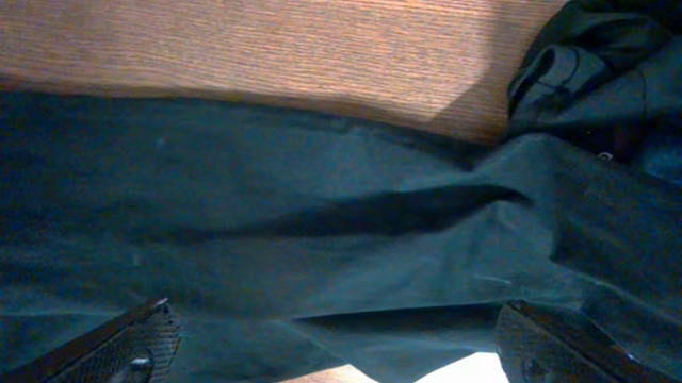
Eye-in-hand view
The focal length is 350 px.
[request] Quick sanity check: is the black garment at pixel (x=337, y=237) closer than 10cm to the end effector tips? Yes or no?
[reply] No.
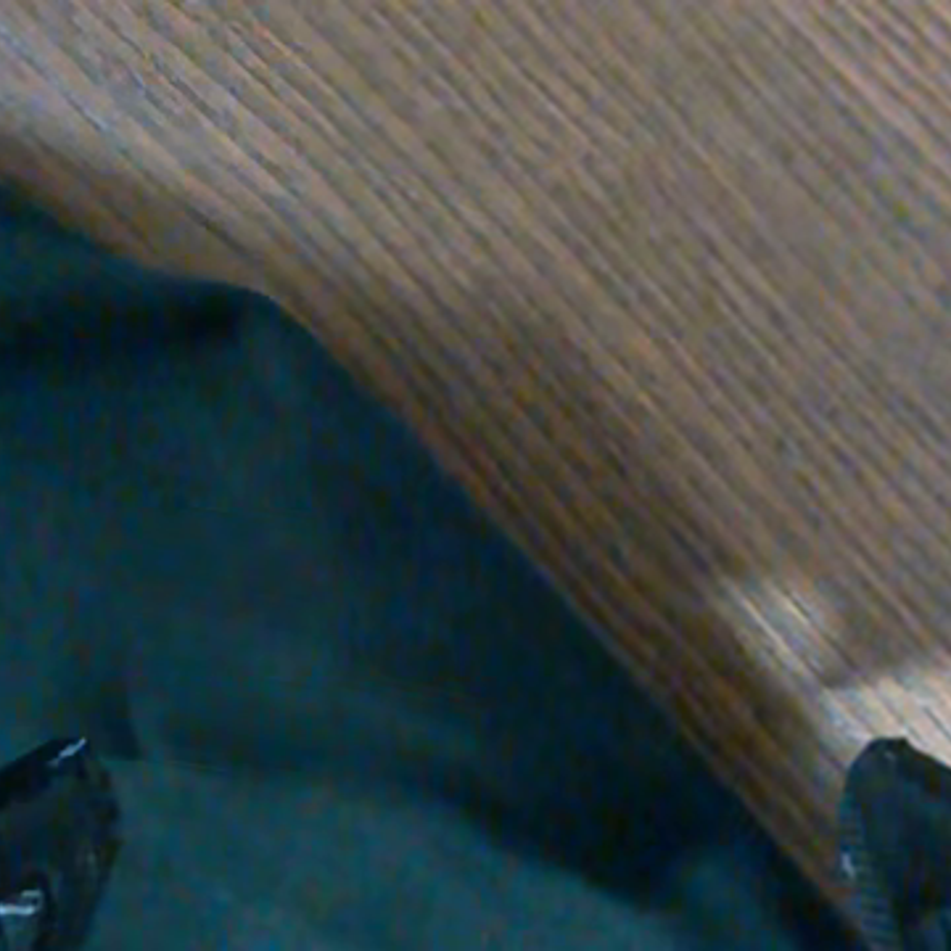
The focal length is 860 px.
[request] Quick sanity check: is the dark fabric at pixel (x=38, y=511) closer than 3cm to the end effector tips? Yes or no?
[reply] No.
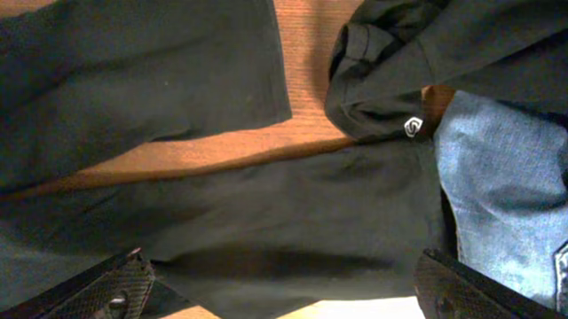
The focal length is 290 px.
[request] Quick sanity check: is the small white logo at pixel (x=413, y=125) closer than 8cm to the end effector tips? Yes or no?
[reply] No.
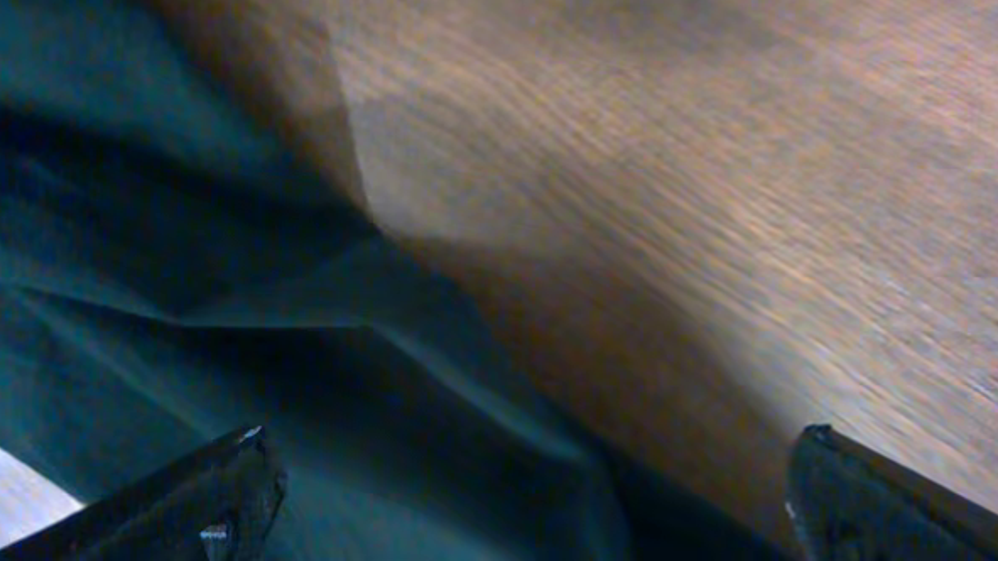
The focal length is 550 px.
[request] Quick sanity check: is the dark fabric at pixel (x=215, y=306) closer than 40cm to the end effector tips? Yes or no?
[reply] Yes.
